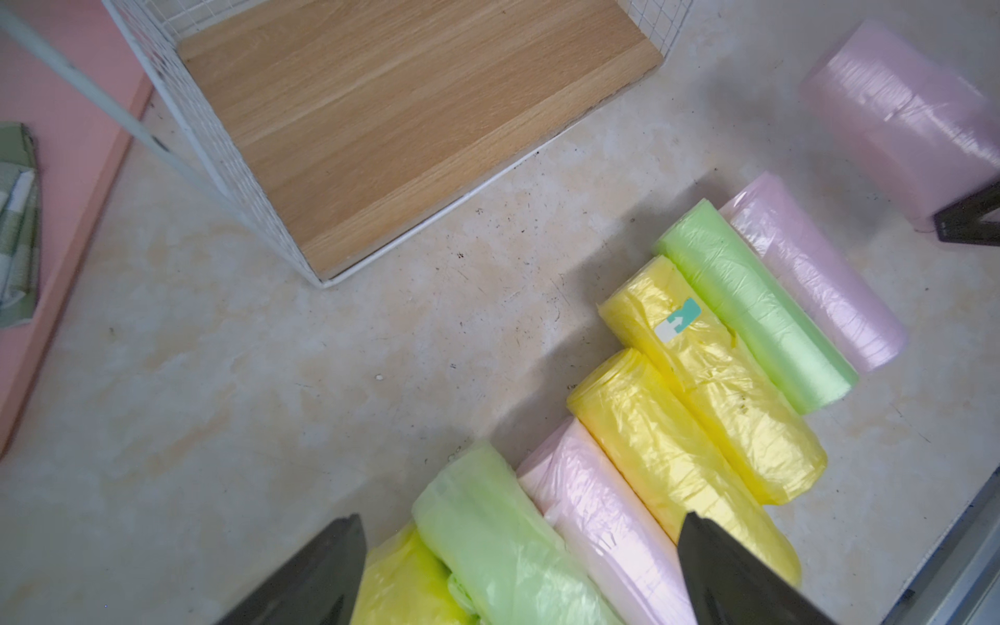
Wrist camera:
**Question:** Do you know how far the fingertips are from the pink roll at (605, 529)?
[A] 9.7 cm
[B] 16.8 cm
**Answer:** [A] 9.7 cm

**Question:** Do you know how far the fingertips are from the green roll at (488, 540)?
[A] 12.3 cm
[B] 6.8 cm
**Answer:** [B] 6.8 cm

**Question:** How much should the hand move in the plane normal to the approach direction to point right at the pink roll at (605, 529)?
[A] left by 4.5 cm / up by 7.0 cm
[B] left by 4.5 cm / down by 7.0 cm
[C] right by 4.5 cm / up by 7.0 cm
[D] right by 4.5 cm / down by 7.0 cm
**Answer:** [D] right by 4.5 cm / down by 7.0 cm

